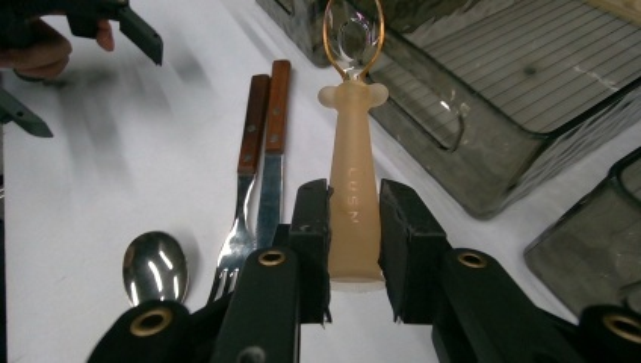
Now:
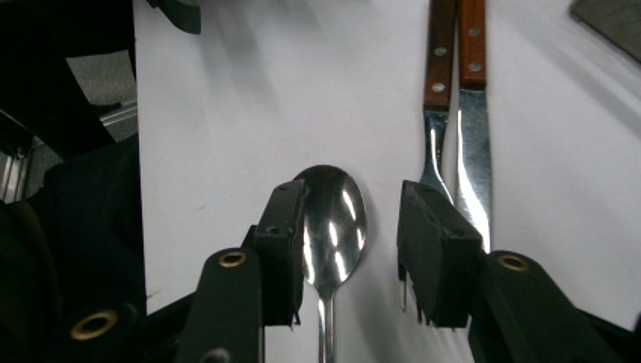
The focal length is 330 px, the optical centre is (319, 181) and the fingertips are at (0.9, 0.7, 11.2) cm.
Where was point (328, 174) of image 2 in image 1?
[158, 237]
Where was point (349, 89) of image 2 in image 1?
[189, 163]
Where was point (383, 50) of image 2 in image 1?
[216, 127]
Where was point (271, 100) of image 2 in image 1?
[126, 177]
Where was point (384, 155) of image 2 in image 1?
[210, 213]
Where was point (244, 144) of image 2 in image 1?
[102, 219]
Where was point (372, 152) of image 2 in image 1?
[202, 212]
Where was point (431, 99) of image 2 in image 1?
[241, 166]
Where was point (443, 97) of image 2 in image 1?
[249, 165]
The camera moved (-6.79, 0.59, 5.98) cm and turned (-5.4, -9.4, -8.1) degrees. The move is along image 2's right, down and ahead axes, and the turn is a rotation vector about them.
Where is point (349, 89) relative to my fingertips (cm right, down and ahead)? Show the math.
In image 1: (189, 163)
Lens distortion: small
Corrected for the turn = (189, 163) rotated by (5.4, 9.4, 8.1) degrees = (253, 119)
Parallax in x = 253 - 349 = -96 px
Pixels from centre = 253 - 319 = -66 px
Depth = (focal length * move right - pixels from centre * move ahead) / parallax = (330 * (-6.79) - (-66) * 5.98) / (-96) = (-2240.7 - (-394.68)) / (-96) = -1846.02 / (-96) = 19.2 cm
Right of the camera = (x - centre x) * depth / focal length = (349 - 319) * 19.2 / 330 = 1.7 cm
Down from the camera = (y - centre y) * depth / focal length = (89 - 181) * 19.2 / 330 = -5.4 cm
Offset = (right, down, depth) - fingertips = (1.7, -5.4, 19.2) - (0.9, 0.7, 11.2) = (0.8, -6.1, 8.0) cm
If I closed now, would that point be between the fingertips? no
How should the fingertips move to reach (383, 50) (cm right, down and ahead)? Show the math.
In image 1: (216, 127)
Lens distortion: small
Corrected for the turn = (216, 127) rotated by (5.4, 9.4, 8.1) degrees = (282, 87)
Parallax in x = 282 - 383 = -101 px
Pixels from centre = 282 - 319 = -37 px
Depth = (focal length * move right - pixels from centre * move ahead) / parallax = (330 * (-6.79) - (-37) * 5.98) / (-101) = (-2240.7 - (-221.26)) / (-101) = -2019.44 / (-101) = 20.0 cm
Right of the camera = (x - centre x) * depth / focal length = (383 - 319) * 20.0 / 330 = 3.9 cm
Down from the camera = (y - centre y) * depth / focal length = (50 - 181) * 20.0 / 330 = -7.9 cm
Offset = (right, down, depth) - fingertips = (3.9, -7.9, 20.0) - (0.9, 0.7, 11.2) = (3.0, -8.6, 8.8) cm
If I closed now, would that point be between the fingertips? no
